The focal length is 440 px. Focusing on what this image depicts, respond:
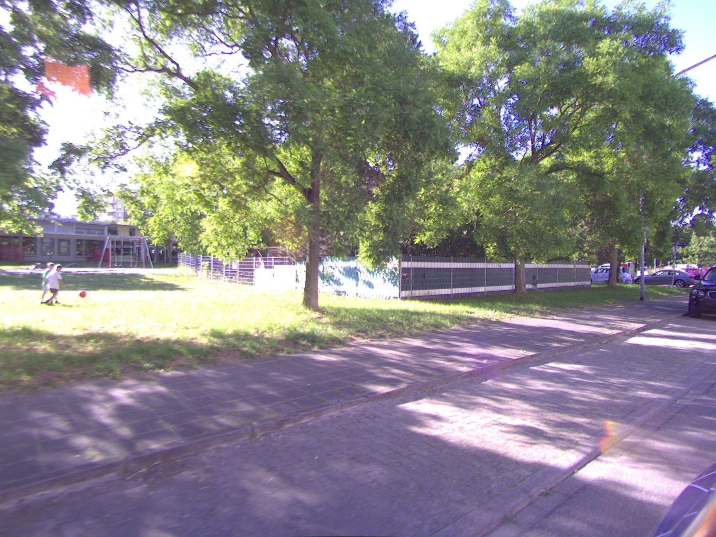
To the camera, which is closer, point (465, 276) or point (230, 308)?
point (230, 308)

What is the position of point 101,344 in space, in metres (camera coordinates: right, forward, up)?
(-3.57, 6.11, -1.02)

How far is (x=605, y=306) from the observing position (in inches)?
578

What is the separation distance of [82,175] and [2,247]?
1731 inches

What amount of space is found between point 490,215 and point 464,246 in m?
6.31

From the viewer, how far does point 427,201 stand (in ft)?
35.3

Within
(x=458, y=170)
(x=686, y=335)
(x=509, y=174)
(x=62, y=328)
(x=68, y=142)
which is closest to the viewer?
(x=62, y=328)

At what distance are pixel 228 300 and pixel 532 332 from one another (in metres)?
9.33

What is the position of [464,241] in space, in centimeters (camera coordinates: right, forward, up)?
(454, 1902, 111)

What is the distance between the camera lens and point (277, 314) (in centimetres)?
979

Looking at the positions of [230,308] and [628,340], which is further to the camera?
[230,308]

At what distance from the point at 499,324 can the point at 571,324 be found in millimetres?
1826

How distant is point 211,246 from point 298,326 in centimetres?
496

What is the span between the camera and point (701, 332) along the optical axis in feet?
34.7

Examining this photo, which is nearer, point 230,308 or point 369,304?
point 230,308

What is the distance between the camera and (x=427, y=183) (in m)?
9.68

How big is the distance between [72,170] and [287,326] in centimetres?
624

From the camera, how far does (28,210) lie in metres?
32.8

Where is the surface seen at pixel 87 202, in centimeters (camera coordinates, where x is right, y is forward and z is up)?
(-612, 989, 145)

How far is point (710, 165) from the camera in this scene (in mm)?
19493

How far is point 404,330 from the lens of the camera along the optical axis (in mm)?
8489

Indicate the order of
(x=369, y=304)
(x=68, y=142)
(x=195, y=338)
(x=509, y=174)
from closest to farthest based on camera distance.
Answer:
(x=195, y=338) < (x=68, y=142) < (x=509, y=174) < (x=369, y=304)

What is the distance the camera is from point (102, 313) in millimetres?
10494
